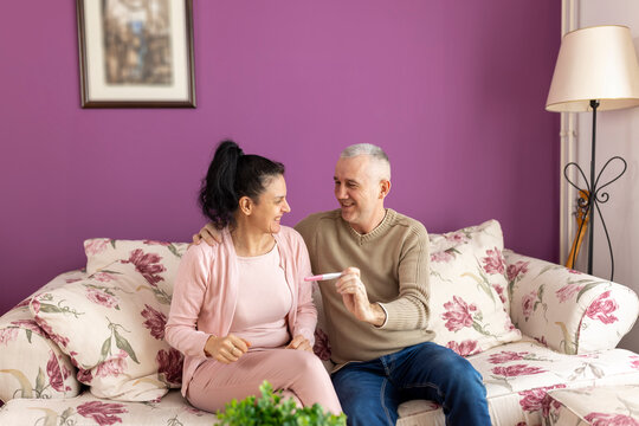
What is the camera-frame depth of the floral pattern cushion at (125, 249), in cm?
207.8
